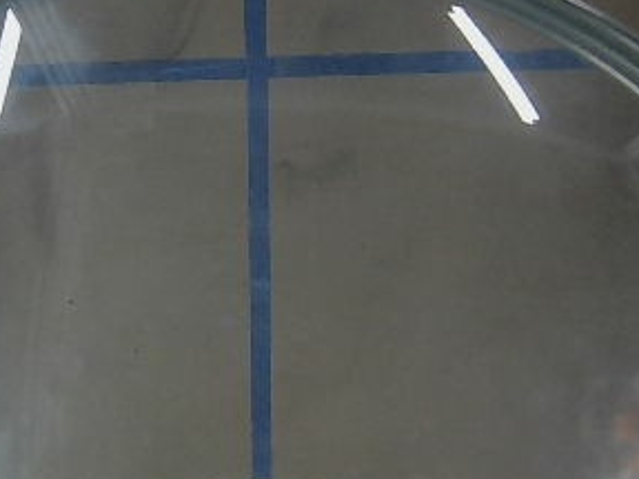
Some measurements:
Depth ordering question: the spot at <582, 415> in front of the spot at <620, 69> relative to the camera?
no

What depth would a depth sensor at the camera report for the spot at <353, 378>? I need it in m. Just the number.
0.509

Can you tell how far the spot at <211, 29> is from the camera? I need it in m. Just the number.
0.458

